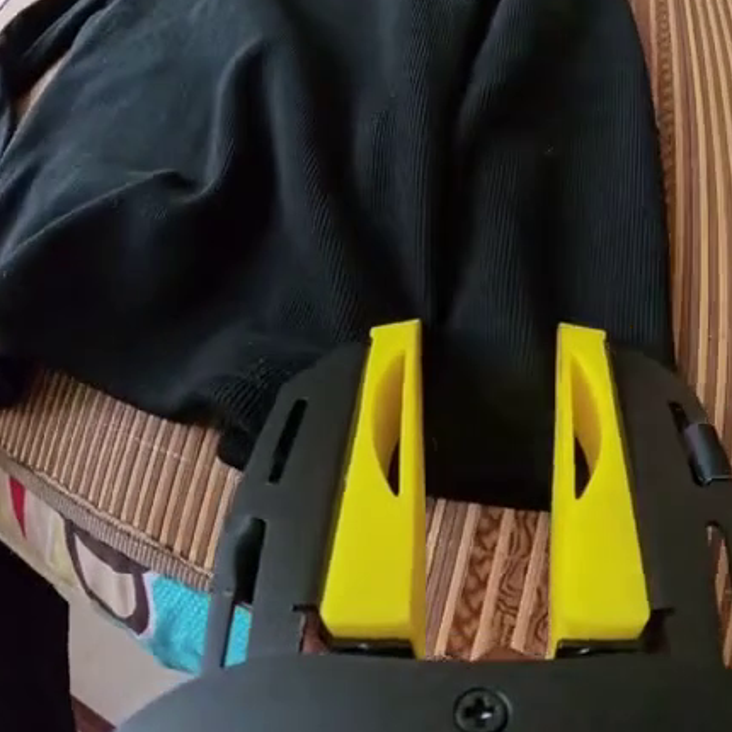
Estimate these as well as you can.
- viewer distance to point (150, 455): 8.3 inches
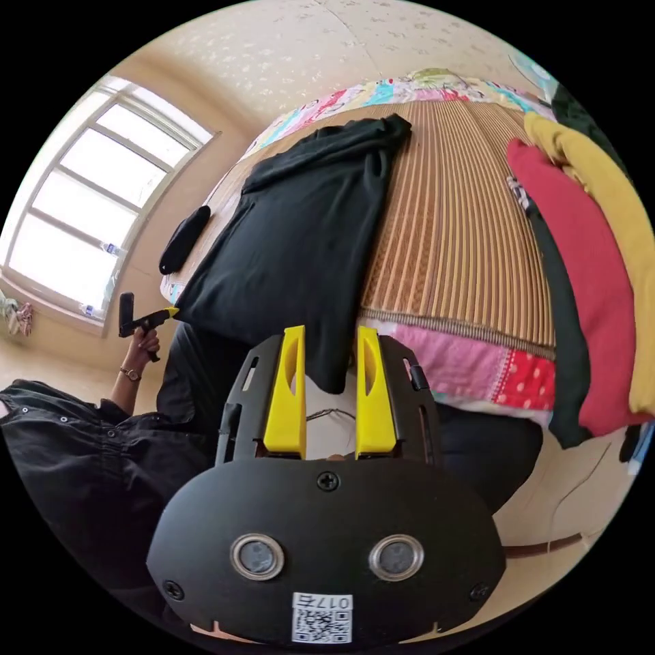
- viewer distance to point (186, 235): 23.5 inches
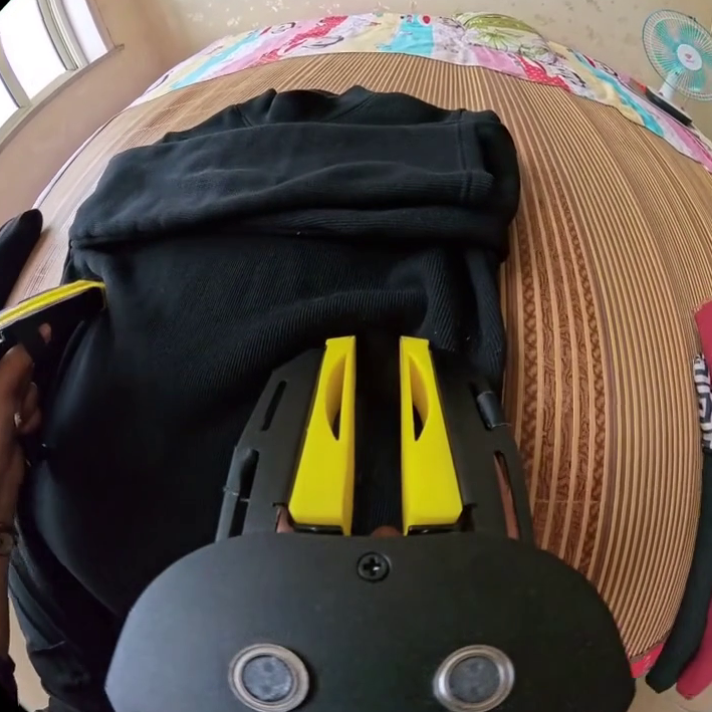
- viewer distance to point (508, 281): 6.8 inches
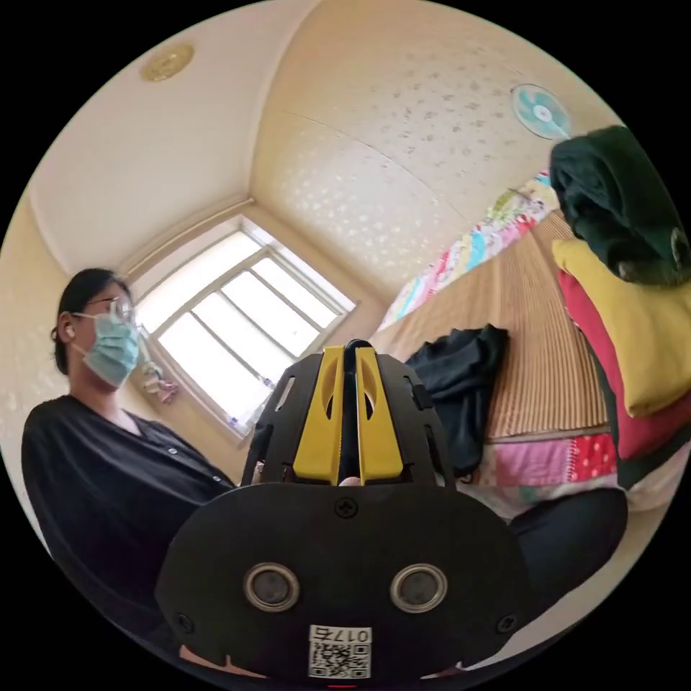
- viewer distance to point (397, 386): 3.5 inches
